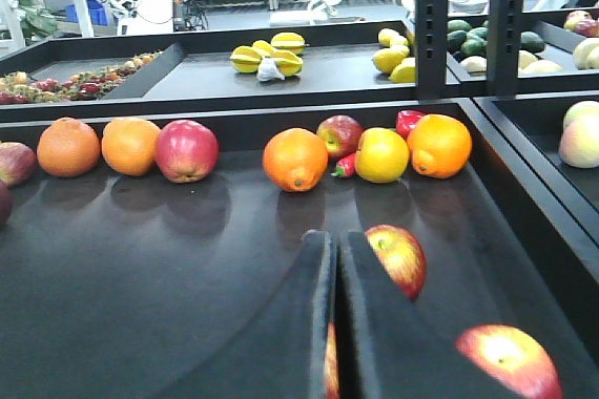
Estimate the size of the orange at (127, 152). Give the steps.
Actual size: about 9.1 cm
Edge pixels: (123, 173), (134, 117)
Apparent size = sqrt((134 - 123)^2 + (173 - 117)^2) = 57 px
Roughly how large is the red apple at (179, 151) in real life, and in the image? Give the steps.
Actual size: about 9.3 cm
Edge pixels: (156, 151), (219, 151)
Apparent size = 219 - 156 = 63 px
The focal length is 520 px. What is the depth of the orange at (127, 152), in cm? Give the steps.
Depth = focal length * actual size / apparent size = 520 * 9.1 / 57 = 83.0 cm
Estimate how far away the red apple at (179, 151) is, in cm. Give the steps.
Depth = focal length * actual size / apparent size = 520 * 9.3 / 63 = 76.8 cm
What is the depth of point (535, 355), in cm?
36.1
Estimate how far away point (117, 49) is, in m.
1.675
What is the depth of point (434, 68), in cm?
90.4
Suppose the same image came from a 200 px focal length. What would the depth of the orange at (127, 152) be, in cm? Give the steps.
Depth = focal length * actual size / apparent size = 200 * 9.1 / 57 = 31.9 cm
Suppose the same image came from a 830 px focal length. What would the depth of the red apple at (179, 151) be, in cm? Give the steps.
Depth = focal length * actual size / apparent size = 830 * 9.3 / 63 = 122.5 cm
